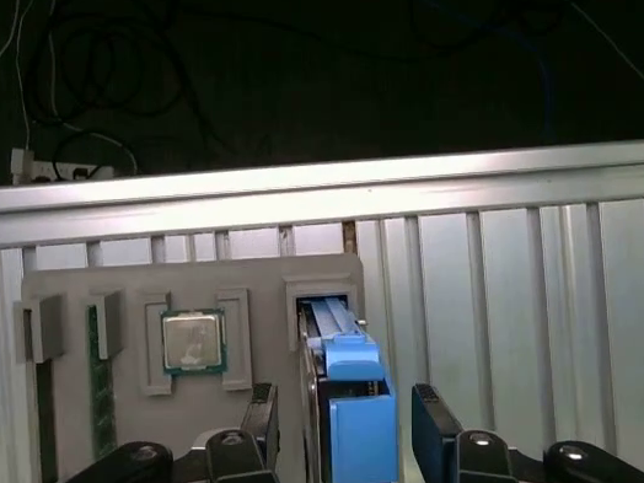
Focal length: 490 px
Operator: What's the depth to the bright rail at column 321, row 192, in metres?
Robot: ~0.307 m.
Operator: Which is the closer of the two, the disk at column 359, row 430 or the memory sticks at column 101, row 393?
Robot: The disk.
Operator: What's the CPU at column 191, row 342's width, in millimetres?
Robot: ~36 mm.
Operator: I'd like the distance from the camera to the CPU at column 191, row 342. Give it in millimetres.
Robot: ~280 mm.
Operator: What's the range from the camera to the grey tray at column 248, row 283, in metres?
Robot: ~0.293 m.
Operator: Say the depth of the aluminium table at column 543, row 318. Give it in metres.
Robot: ~0.312 m.
